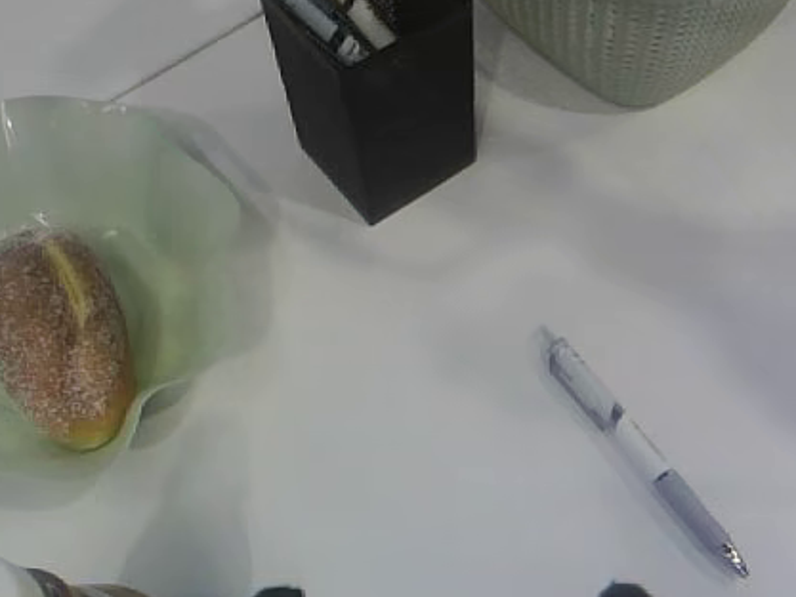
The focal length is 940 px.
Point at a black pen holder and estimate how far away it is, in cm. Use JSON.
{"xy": [386, 121], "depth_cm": 44.8}
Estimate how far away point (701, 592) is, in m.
0.410
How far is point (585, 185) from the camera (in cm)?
50.8
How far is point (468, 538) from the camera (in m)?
0.426
